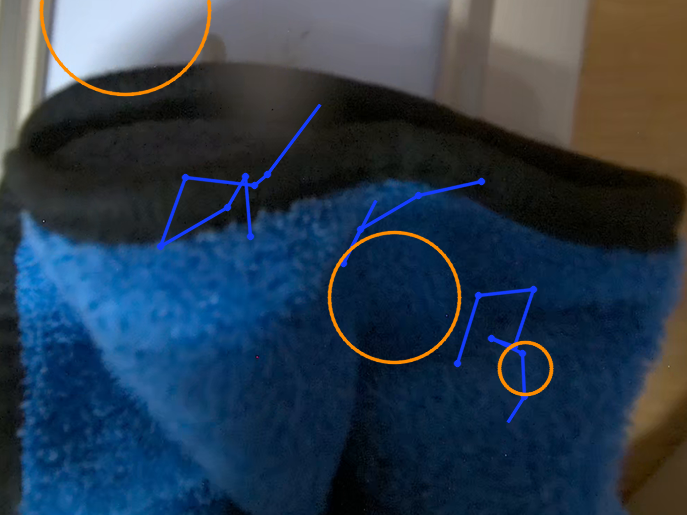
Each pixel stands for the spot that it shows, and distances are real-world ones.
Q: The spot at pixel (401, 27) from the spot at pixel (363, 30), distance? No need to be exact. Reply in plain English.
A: roughly 9 millimetres
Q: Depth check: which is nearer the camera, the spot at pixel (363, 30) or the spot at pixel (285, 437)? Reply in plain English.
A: That's the spot at pixel (285, 437).
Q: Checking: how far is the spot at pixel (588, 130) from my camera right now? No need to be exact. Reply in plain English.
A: The camera is 118 millimetres from the spot at pixel (588, 130).
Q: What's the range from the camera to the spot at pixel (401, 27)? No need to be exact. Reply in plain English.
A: Looks like 110 millimetres.
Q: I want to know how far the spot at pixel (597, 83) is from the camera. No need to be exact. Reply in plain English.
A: The spot at pixel (597, 83) sits about 117 millimetres away.
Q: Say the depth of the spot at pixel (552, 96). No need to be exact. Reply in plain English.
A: It's about 116 millimetres away.
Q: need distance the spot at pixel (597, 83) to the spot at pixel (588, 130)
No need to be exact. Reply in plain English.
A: Just about 10 millimetres.
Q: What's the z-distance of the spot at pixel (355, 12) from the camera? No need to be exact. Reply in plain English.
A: Estimated at 108 millimetres.
